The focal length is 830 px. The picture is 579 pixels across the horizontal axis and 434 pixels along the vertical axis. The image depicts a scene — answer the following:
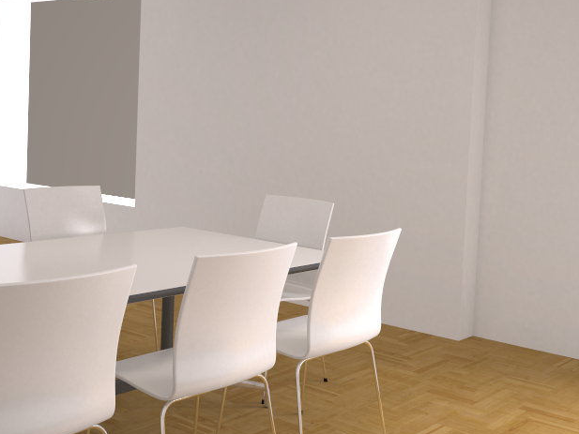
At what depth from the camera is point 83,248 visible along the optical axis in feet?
12.6

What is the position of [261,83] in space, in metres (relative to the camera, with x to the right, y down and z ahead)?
(-0.21, -1.00, 6.22)

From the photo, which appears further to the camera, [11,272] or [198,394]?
[11,272]

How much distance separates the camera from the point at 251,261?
8.87ft

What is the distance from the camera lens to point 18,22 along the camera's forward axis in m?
8.77

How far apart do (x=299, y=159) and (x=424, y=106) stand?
1.11 metres

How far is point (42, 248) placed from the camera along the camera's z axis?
12.4 feet

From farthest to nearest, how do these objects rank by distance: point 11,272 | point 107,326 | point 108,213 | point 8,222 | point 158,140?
point 8,222
point 108,213
point 158,140
point 11,272
point 107,326

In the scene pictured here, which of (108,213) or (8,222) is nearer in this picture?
(108,213)

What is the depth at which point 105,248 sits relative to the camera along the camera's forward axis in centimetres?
386

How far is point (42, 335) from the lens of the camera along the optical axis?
221 cm

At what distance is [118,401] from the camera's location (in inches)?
157

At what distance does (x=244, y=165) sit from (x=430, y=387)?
2.65 metres

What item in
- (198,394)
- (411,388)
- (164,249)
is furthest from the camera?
(411,388)

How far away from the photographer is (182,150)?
6837mm

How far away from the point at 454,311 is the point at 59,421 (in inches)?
134

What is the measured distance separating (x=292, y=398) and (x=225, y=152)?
9.30 ft

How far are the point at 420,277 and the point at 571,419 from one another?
1.66 metres

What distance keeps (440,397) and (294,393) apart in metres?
0.73

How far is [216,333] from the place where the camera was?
108 inches

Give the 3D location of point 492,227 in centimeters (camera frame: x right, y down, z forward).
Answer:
(129, 7, 525)

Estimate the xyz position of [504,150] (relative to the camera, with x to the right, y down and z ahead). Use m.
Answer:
(1.35, -0.42, 5.15)

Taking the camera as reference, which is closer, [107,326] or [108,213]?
[107,326]
